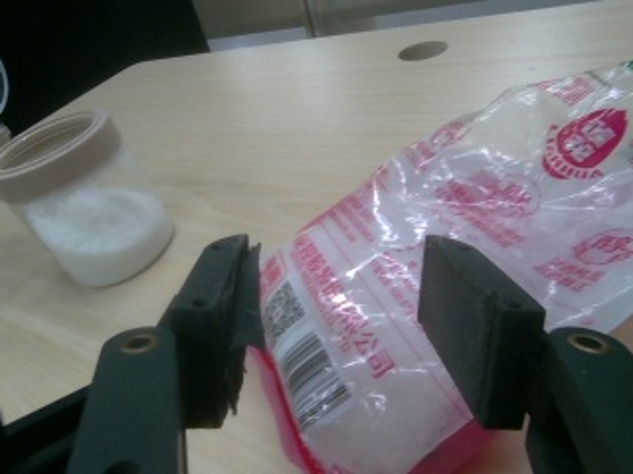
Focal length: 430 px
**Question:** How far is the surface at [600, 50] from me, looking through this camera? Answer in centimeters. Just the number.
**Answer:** 34.8

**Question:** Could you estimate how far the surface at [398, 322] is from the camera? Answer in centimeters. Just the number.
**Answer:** 14.0

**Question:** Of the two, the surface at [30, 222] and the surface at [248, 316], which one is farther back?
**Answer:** surface at [30, 222]

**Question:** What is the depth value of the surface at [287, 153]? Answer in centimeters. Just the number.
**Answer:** 35.3

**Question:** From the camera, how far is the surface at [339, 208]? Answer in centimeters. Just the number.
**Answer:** 19.0

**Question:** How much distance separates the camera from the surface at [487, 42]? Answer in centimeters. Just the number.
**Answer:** 41.3

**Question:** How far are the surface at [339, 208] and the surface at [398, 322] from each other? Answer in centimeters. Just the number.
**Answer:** 6.6

